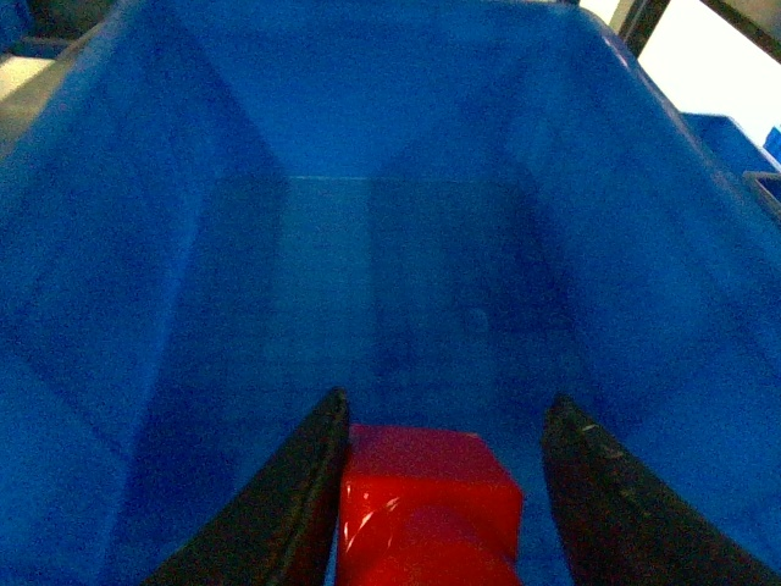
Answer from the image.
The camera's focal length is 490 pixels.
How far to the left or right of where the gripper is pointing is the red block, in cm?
Left by 0.5cm.

